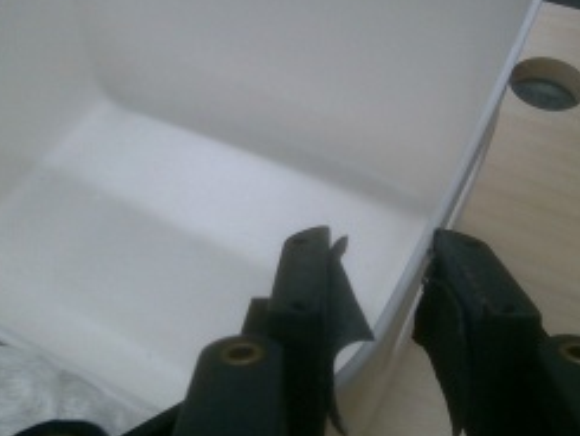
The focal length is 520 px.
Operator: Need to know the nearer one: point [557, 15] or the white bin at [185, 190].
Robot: The white bin at [185, 190].
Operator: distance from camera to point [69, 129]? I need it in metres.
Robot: About 0.328 m.
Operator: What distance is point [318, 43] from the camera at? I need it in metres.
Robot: About 0.252 m.
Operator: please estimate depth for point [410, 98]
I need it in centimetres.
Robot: About 24.5 cm.
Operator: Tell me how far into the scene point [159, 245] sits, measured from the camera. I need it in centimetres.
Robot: About 27.8 cm.
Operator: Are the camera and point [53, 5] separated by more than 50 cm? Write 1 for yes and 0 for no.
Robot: 0
